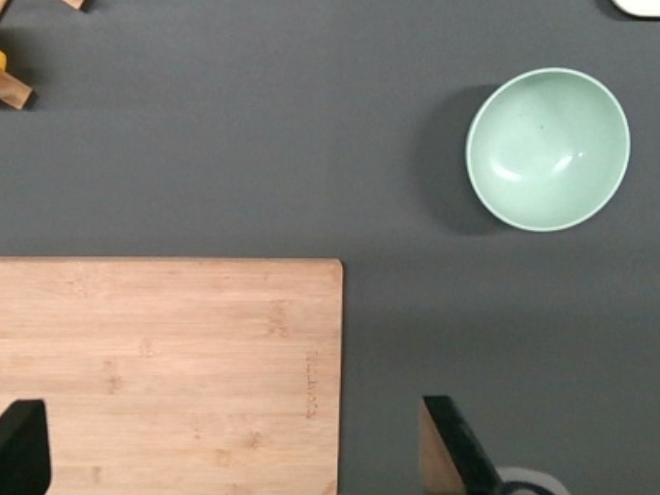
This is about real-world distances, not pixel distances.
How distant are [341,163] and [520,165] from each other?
0.161 meters

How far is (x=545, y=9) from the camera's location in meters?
0.561

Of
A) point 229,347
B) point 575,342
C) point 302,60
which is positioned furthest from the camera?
point 575,342

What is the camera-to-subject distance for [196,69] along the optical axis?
54.6 cm

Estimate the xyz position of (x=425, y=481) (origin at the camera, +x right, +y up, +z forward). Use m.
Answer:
(0.021, -0.052, 0.149)

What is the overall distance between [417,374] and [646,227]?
25.3 cm

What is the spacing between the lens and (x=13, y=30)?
523 millimetres

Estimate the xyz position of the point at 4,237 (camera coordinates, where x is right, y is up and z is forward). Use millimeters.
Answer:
(-301, 9, 566)

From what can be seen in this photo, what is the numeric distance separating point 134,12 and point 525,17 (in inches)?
13.52

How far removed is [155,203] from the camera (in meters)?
0.571

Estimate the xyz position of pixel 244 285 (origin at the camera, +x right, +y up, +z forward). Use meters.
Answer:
(-0.079, -0.034, 0.583)

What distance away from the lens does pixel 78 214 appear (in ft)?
1.861

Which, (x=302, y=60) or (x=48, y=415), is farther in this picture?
(x=48, y=415)

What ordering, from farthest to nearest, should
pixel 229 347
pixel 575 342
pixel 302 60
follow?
pixel 575 342 > pixel 229 347 > pixel 302 60

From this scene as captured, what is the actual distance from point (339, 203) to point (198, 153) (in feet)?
0.447

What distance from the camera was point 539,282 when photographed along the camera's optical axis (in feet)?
2.037

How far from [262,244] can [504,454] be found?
32.0 cm

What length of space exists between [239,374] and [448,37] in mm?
361

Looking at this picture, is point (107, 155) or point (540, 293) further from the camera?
point (540, 293)

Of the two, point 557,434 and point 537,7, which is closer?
point 537,7

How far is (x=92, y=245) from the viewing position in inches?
22.66

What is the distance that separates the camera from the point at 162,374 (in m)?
0.598

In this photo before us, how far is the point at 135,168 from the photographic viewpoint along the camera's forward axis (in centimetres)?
56.2
